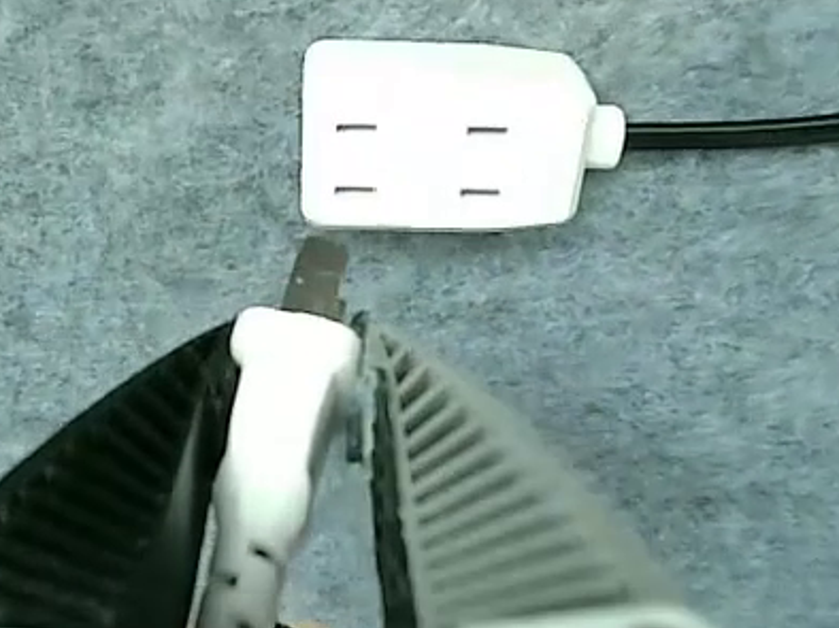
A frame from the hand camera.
Q: Which way, leftward or rightward in the camera's view, must the white two-prong plug be slid to knock into the white outlet socket?
A: rightward
Q: Sweeping a sheet leftward across the whole view, which ends up covered first: the white two-prong plug or the white outlet socket?
A: the white outlet socket
Q: If pixel rows were numbered from the bottom of the photo upward, which of the white outlet socket or the white two-prong plug would sit on a lower-numbered row?
A: the white two-prong plug
Q: If the items were listed from top to bottom as they appear in the image, would the white outlet socket come after the white two-prong plug?
A: no
